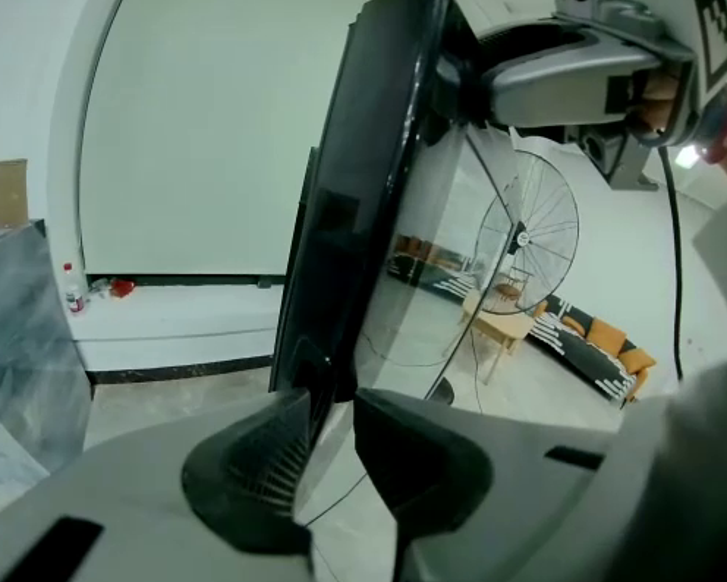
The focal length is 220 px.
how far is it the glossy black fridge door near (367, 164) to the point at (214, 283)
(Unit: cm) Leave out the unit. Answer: 122.6
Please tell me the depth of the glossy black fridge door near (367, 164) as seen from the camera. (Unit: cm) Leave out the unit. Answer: 7.7
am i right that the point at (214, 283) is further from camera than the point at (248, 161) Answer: yes
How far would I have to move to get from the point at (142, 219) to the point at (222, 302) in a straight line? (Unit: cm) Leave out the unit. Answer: 52.4
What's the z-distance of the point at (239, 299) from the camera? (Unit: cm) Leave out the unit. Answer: 100.3
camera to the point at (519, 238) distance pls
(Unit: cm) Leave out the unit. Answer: 99.1
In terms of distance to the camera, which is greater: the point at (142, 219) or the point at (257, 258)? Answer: point at (257, 258)
